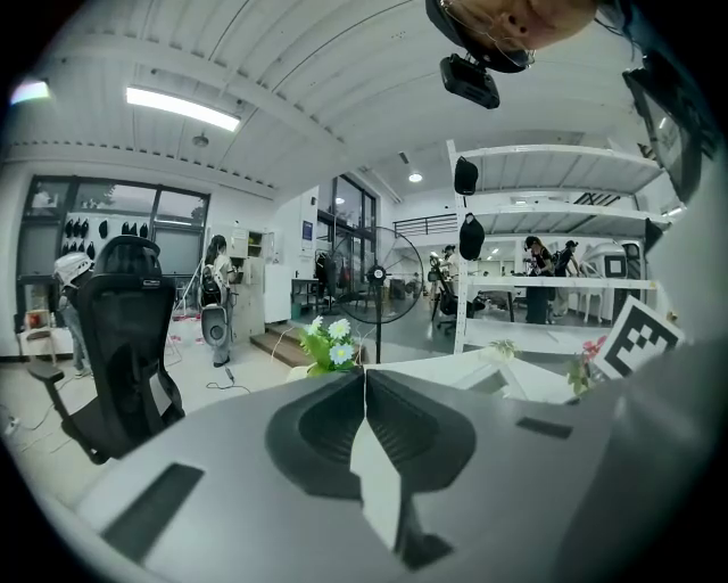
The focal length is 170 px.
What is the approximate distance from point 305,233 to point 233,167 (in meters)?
1.990

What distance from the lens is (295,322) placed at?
2870 millimetres

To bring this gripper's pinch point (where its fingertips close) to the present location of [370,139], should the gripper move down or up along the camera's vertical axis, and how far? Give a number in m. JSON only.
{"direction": "up", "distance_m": 1.938}

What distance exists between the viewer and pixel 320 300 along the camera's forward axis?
4089 mm

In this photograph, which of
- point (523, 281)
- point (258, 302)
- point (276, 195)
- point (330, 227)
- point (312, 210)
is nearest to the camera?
point (523, 281)

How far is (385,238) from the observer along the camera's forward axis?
1.394m

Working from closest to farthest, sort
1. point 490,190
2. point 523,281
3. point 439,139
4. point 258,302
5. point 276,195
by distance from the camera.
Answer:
point 523,281 → point 490,190 → point 439,139 → point 258,302 → point 276,195

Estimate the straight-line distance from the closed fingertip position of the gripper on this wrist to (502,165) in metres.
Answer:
1.593

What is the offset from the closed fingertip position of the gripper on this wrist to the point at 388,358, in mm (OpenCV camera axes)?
(264, 720, 1723)

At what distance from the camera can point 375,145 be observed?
1768mm

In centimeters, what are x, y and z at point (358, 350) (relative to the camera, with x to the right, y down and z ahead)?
(-5.9, 68.8, 186.7)

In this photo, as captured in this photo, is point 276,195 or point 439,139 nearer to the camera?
point 439,139

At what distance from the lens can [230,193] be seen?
91.59 inches

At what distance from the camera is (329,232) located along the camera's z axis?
15.760 ft

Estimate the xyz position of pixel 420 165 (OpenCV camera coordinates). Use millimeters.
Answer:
(1877, -4131, 4869)

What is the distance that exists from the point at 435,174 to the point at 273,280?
20.346 ft

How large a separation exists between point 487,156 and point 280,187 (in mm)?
3388

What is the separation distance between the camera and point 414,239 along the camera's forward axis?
6993 mm

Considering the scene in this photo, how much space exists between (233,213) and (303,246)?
158.8cm

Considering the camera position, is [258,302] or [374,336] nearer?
[374,336]

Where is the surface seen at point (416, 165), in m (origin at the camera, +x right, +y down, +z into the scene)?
(1.769, -4.145, 4.903)

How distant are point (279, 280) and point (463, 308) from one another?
2.852m

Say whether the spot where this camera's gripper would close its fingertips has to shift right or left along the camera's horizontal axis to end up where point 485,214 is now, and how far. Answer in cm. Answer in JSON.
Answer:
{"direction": "right", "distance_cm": 71.1}

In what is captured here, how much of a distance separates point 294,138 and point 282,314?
9.079 feet

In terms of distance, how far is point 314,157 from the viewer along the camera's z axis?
2160 millimetres

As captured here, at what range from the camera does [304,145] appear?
1876 mm
